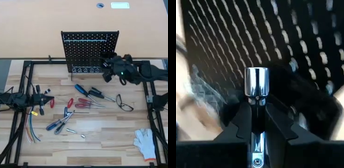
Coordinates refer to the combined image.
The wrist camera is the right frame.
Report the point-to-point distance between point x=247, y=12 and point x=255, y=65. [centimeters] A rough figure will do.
8 centimetres
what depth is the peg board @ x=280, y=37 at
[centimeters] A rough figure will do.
19 centimetres
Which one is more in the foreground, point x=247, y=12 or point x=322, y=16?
point x=322, y=16
